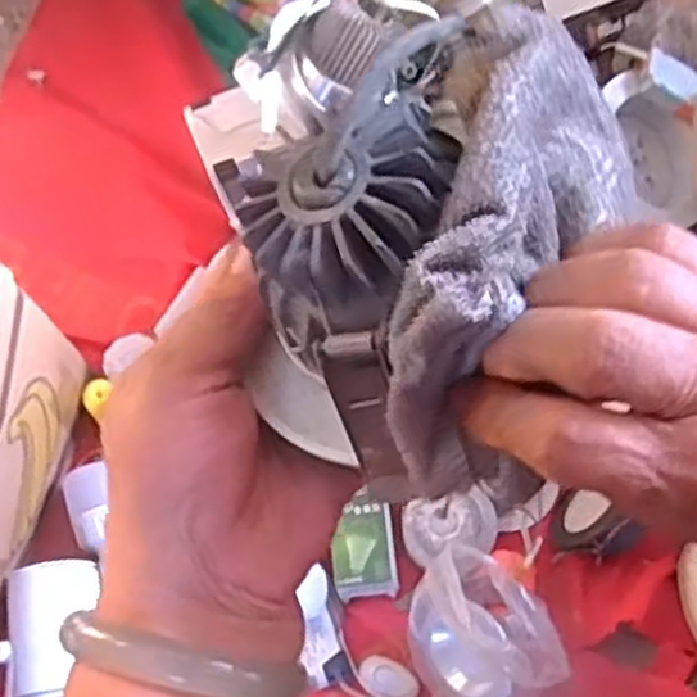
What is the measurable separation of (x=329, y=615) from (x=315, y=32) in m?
0.46

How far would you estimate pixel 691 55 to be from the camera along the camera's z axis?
0.86 m

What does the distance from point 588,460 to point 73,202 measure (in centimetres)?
87.8

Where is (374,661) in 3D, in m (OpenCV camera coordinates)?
(0.022, 0.269, 0.771)

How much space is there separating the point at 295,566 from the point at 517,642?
473 millimetres

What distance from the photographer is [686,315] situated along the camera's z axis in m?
0.22

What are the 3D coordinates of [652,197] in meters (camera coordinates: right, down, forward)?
(0.273, -0.132, 0.836)

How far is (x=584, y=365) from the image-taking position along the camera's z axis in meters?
0.21

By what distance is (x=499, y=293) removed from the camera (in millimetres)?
231

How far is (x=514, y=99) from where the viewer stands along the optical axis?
0.815 feet

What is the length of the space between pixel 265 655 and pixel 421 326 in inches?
4.76

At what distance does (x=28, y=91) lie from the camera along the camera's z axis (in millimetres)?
1062

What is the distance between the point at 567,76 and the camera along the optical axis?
271mm

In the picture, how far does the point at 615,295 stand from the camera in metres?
0.22

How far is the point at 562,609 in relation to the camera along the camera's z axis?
77.2 cm

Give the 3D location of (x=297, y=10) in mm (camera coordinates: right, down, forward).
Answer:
(-32, -242, 751)
